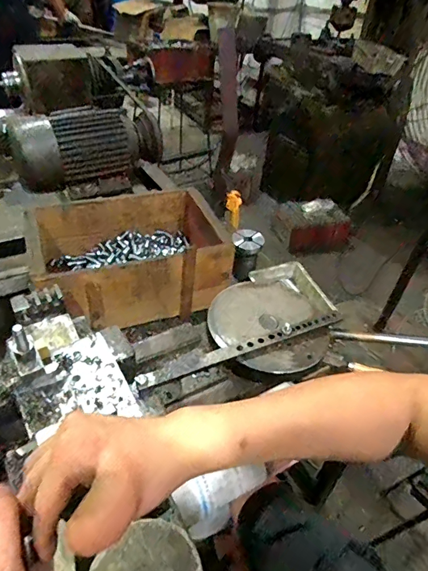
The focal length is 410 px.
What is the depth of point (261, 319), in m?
0.638
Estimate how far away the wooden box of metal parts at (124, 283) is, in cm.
83.2
